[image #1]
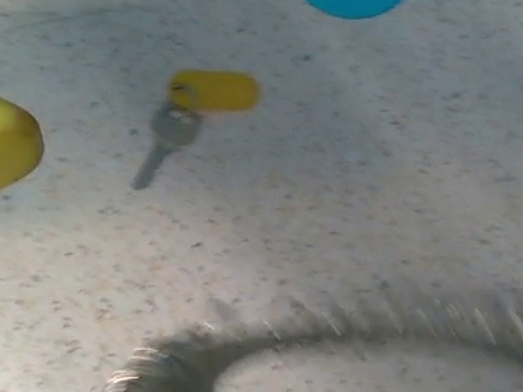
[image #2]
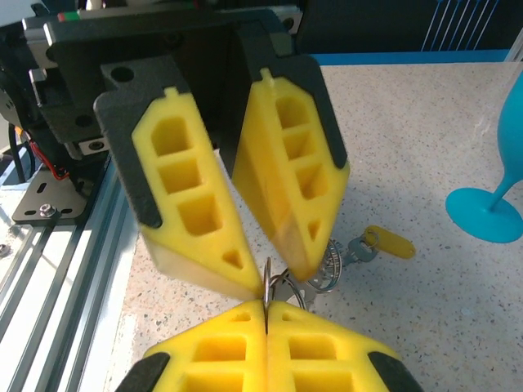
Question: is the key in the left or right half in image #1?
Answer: left

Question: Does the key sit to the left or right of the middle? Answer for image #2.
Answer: right

